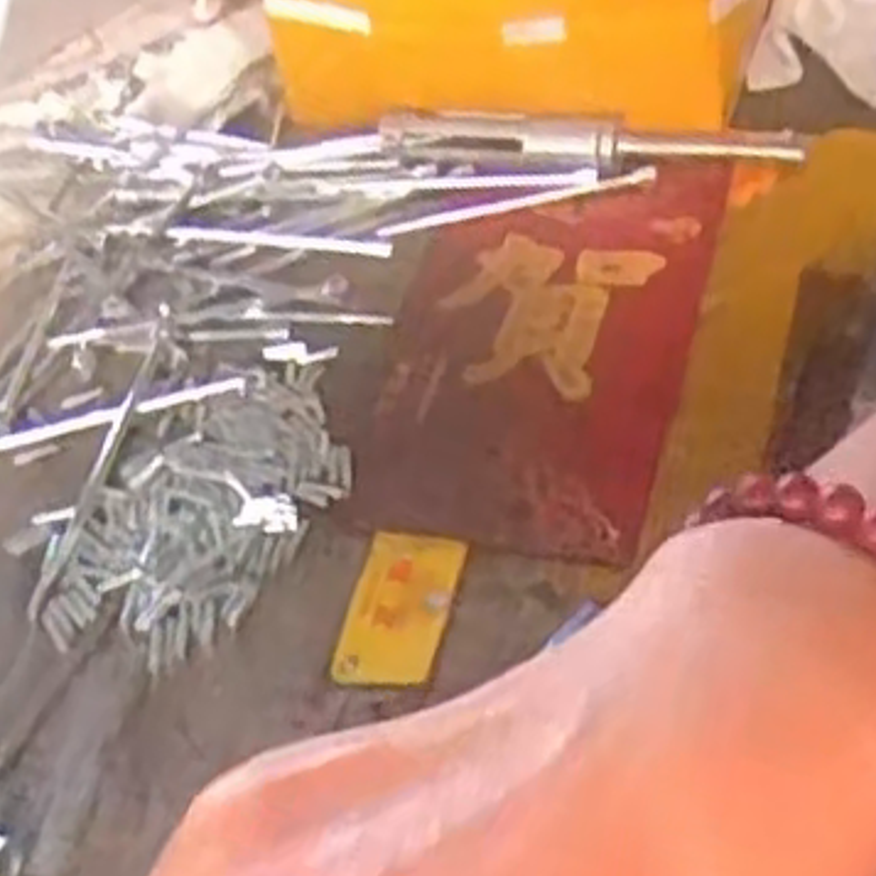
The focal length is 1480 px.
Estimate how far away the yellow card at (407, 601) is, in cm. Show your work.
Opposite edges: (423, 536), (373, 688)
Physical span ~ 3.9 cm
Apparent span = sqrt((423 - 373)**2 + (688 - 536)**2) = 160 px
Depth = focal length * physical span / apparent span = 1480 * 3.9 / 160 = 36.1 cm
